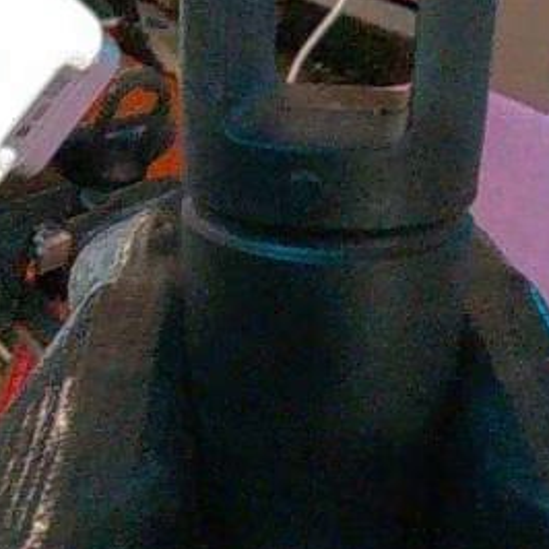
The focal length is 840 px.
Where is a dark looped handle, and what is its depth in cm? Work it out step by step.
Location: (279, 157)
Endpoints: (184, 10), (494, 10)
Size in the image = 494 − 184 = 310 px
Actual size ≈ 2.3 cm
Depth = focal length × actual size / size in the image = 840 × 2.3 / 310 = 6.2 cm
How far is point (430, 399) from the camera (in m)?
0.067
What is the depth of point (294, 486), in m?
0.067
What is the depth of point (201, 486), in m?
0.071
